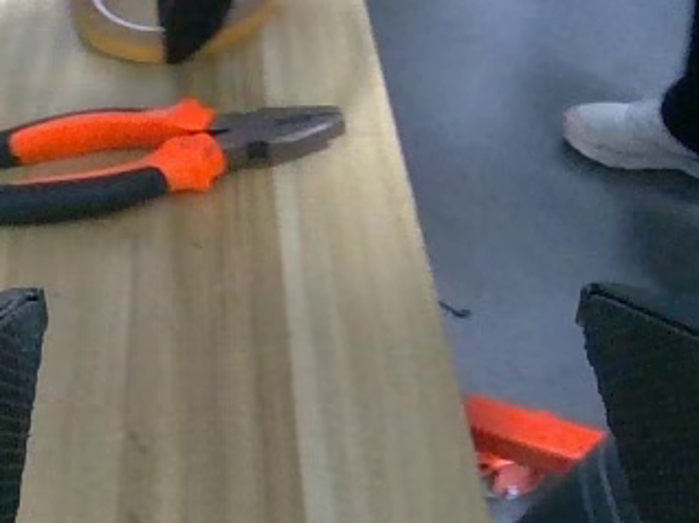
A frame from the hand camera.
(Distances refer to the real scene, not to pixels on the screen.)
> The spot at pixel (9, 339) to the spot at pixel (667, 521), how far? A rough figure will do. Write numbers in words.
Seven centimetres.
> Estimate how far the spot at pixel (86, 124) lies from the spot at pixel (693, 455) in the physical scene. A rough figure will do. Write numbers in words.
Thirty centimetres.
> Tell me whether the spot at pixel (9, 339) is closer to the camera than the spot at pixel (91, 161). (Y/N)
Y.
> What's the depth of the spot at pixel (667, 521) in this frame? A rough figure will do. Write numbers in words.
Nine centimetres.
